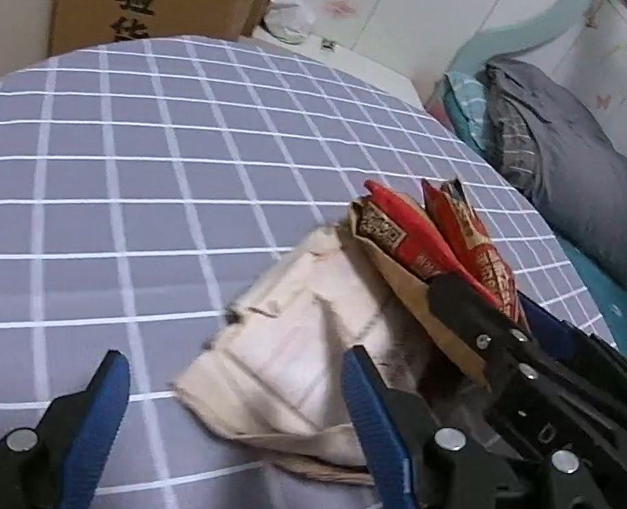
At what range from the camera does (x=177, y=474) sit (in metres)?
0.127

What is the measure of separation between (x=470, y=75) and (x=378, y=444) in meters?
1.715

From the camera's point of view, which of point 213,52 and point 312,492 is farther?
point 213,52

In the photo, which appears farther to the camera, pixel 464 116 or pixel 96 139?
pixel 464 116

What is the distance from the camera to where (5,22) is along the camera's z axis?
0.610 meters

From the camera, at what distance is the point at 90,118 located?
0.714 ft

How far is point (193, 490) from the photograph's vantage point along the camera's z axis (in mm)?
126

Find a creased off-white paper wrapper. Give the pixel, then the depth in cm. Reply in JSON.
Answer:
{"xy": [291, 347], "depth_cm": 16.9}

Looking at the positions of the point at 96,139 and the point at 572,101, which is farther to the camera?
the point at 572,101

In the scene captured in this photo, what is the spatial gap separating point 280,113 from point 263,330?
196mm

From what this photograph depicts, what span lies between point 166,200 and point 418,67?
1.611m

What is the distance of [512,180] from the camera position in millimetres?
1125

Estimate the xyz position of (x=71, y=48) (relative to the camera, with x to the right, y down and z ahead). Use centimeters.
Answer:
(-58.2, -52.9, 83.4)

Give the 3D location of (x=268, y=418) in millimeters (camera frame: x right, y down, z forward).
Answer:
(-15, 62, 152)

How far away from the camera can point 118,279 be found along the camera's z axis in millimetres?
164

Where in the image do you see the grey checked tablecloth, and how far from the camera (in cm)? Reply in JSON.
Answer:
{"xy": [66, 217], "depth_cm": 16.9}

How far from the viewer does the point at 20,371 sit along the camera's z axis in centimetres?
12.0

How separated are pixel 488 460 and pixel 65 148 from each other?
231mm

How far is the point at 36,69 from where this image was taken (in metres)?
0.227
